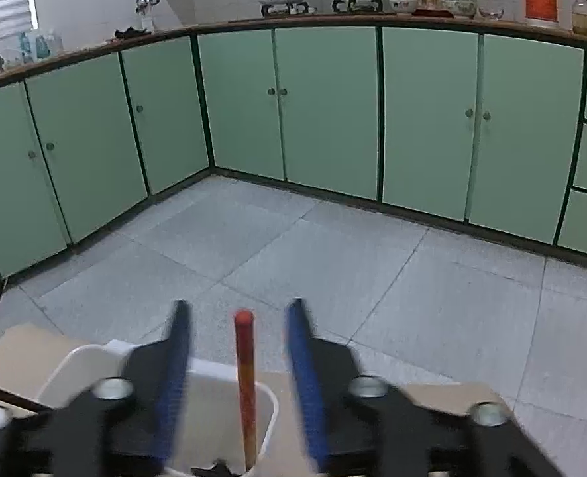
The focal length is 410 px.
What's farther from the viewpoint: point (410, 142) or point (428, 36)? point (410, 142)
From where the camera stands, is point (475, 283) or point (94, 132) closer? point (475, 283)
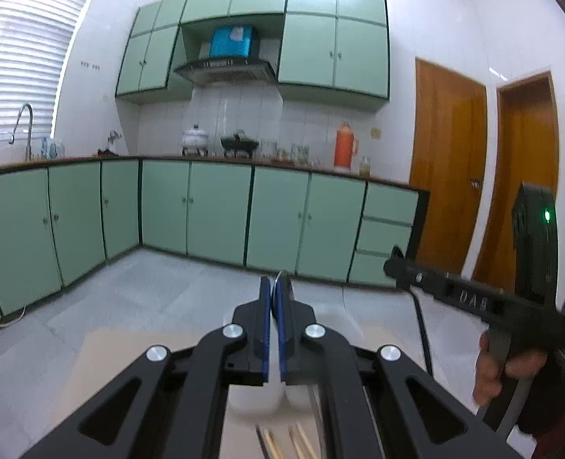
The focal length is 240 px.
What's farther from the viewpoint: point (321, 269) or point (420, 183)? point (420, 183)
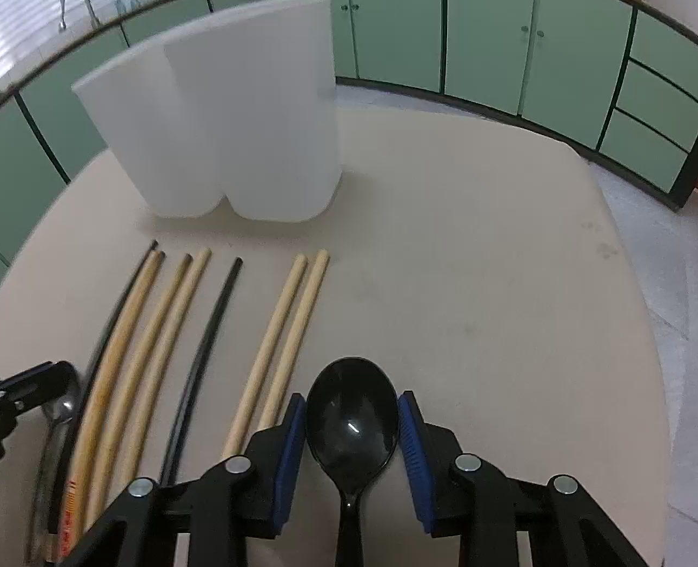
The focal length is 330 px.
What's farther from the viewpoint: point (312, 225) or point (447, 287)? point (312, 225)
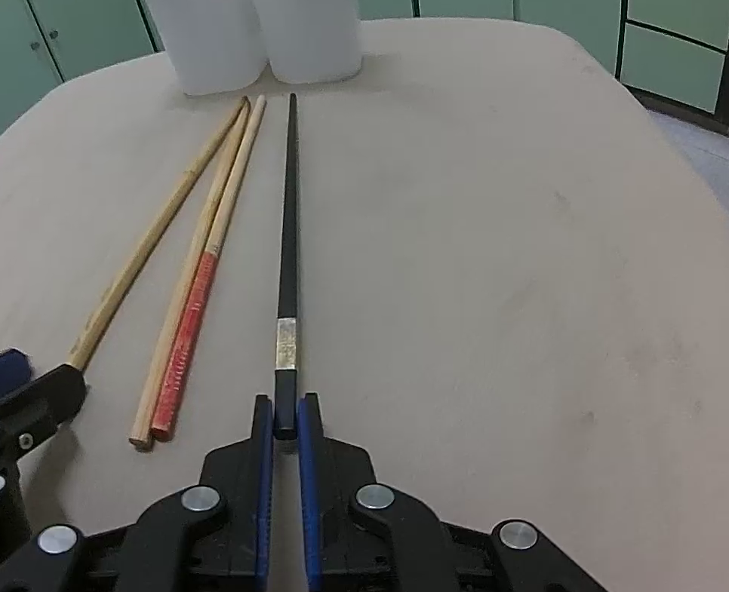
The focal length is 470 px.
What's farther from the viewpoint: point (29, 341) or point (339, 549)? point (29, 341)
